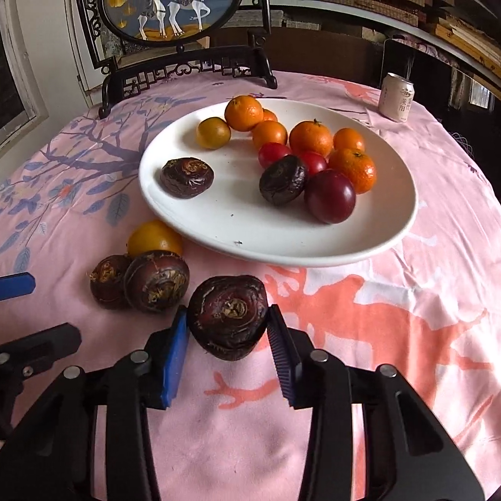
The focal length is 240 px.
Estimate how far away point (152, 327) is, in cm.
14.1
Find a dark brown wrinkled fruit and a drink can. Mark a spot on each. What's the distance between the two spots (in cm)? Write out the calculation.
Dark brown wrinkled fruit: pixel (228, 308), depth ~ 11.0 cm
Drink can: pixel (397, 91), depth ~ 26.8 cm
Difference across the image ~ 43.2 cm
Depth difference = 26.8 - 11.0 = 15.8 cm
Distance = sqrt(difference across the image**2 + depth difference**2) = sqrt(43.2**2 + 15.8**2) = 46.0 cm
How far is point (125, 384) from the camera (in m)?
0.06
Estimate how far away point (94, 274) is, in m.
0.15
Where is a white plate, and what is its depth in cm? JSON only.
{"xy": [230, 218], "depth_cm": 18.1}
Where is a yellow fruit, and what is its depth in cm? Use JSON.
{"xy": [213, 133], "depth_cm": 22.1}
